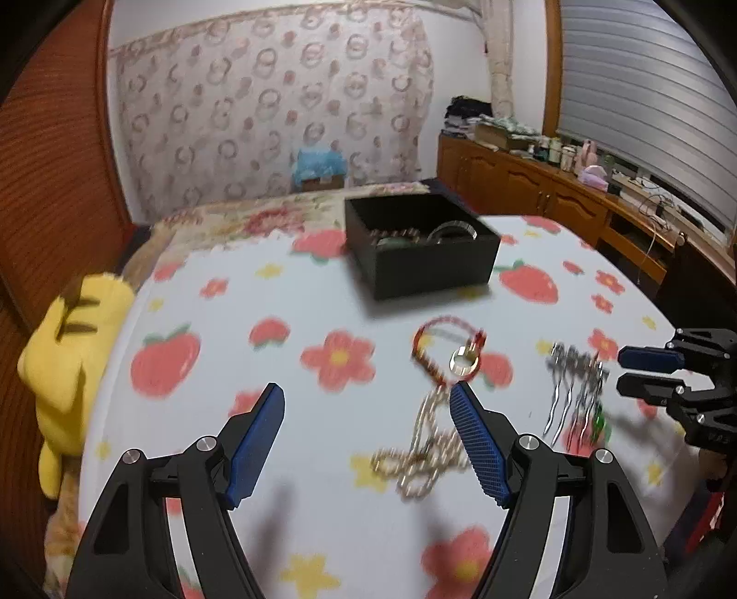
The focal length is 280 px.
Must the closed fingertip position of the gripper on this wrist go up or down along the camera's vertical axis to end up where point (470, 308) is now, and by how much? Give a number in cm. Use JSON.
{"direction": "up", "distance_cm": 3.9}

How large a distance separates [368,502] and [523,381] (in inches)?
5.65

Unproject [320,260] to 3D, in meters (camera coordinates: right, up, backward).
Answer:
(-0.053, 0.059, -0.312)

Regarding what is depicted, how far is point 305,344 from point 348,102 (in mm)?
2074

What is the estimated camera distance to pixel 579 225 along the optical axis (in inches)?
41.50

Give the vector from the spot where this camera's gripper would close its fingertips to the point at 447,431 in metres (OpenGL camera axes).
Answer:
(0.051, -0.040, -0.035)

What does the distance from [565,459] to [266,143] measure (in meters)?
2.148

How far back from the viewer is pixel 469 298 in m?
0.264

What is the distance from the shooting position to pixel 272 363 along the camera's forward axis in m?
0.207

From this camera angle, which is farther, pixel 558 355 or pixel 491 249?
pixel 491 249

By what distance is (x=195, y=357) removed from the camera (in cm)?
20.8

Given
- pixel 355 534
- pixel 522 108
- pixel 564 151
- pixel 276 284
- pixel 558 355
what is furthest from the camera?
pixel 522 108

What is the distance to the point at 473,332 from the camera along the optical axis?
0.230 metres

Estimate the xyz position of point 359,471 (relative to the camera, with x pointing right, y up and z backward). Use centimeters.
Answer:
(-0.5, -9.2, -14.8)

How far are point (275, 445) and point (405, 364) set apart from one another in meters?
0.109

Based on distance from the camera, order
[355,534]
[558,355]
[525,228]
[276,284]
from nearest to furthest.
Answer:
[355,534]
[558,355]
[276,284]
[525,228]

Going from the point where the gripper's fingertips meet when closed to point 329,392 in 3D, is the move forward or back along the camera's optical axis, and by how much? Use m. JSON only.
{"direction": "forward", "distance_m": 0.059}

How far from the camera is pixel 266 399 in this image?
0.097 m

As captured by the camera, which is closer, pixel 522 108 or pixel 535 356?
pixel 535 356

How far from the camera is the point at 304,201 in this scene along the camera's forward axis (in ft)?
4.020

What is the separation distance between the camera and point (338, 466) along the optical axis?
0.150 metres

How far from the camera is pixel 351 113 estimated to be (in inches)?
65.98

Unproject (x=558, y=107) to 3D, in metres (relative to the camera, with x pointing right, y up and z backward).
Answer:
(1.309, 1.411, -1.211)

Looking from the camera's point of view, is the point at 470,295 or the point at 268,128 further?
the point at 268,128

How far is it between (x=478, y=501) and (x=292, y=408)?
133mm

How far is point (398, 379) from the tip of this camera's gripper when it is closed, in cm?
7.1

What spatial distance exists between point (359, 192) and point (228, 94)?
1259mm
